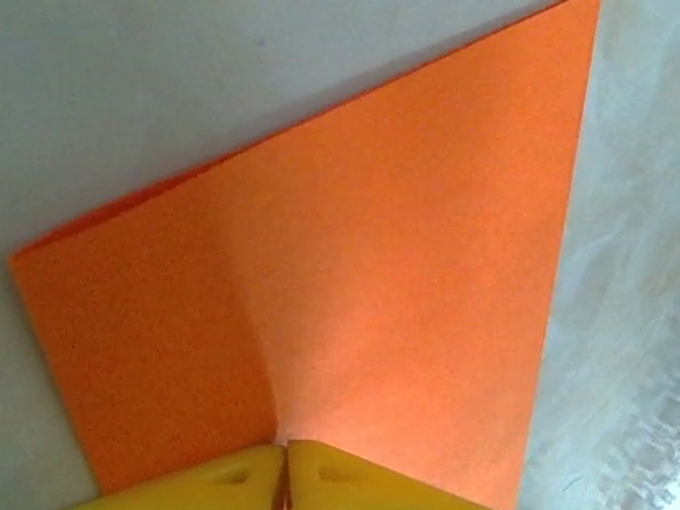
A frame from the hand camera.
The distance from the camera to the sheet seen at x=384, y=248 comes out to 92 mm.
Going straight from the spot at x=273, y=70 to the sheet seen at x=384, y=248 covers 34 mm.
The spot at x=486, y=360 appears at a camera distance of 132 mm.
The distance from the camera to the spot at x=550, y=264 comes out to 136 mm.
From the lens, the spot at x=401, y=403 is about 114 mm away.
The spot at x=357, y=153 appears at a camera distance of 80 mm.
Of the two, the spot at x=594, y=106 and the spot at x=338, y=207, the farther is the spot at x=594, y=106.
